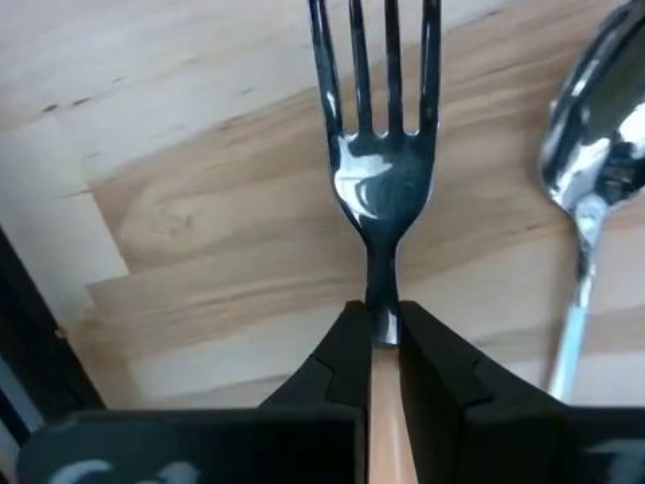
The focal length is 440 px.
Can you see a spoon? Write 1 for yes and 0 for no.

1

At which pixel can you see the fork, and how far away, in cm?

column 375, row 160, 9.6cm

